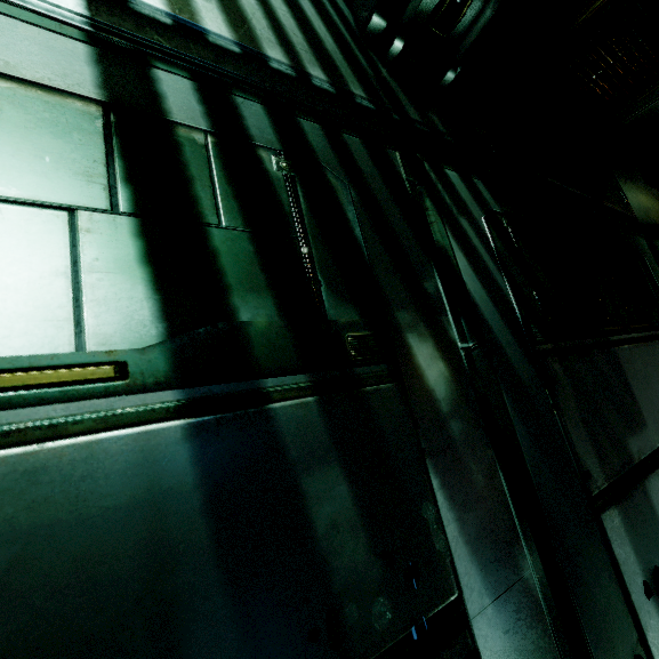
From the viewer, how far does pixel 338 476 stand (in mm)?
956

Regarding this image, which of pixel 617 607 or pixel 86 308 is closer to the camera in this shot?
pixel 86 308

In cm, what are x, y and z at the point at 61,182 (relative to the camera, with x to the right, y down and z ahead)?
(-62, -34, 85)

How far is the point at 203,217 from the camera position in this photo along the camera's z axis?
1019 millimetres

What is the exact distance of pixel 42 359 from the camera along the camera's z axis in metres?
0.70

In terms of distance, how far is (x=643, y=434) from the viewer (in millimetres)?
2088

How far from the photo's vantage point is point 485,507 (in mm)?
1224

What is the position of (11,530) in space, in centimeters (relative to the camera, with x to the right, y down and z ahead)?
(-53, 33, 60)

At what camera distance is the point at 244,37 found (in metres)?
1.38

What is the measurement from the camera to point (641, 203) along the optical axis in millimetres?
4122

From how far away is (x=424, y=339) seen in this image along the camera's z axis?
135 centimetres

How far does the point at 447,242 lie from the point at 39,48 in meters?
1.49

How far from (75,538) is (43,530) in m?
0.05

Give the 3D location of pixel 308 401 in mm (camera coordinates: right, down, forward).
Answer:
(-56, 196, 986)

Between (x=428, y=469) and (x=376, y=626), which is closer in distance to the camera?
(x=376, y=626)

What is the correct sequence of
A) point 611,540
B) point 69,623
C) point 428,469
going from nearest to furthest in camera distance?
point 69,623
point 428,469
point 611,540

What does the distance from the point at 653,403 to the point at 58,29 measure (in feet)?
11.0

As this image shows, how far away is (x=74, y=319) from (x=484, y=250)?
1727 millimetres

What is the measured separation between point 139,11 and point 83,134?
1.81 feet

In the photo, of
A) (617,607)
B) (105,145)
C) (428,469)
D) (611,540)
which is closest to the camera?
(105,145)

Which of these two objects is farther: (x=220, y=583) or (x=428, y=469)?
(x=428, y=469)

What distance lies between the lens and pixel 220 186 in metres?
1.09

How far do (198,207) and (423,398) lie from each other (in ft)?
3.01
